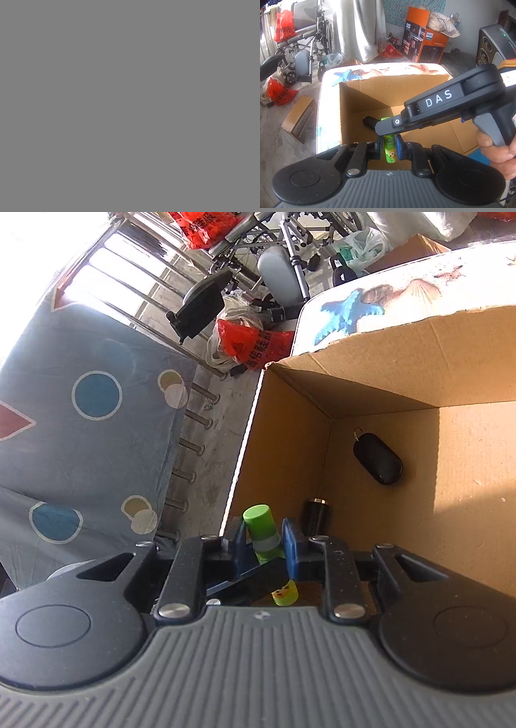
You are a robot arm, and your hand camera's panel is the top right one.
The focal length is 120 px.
What's the depth to the wooden stool seen at <300, 116> in mm?
The camera is 606 mm from the wooden stool seen at <300, 116>.
whether the orange carton seen at <423, 41> is farther from the viewer than the spot at <438, 132>
yes
I need to know: is the sea-print cloth seen at <372, 72> over 750 mm from the camera?
no
The spot at <459, 49>: how much farther than the spot at <414, 63> in mm?
The spot at <459, 49> sits 1722 mm further back.
What's the distance to the spot at <403, 56> from the camera position in mm?
Roughly 1565 mm from the viewpoint.
Estimate how far from the lens the spot at <298, 52> is. Measure in mm.
It's about 675 mm away.
Tell me how far into the scene the spot at <331, 162> sits, measured from the camera. Measure in mm.
Its depth is about 64 mm.
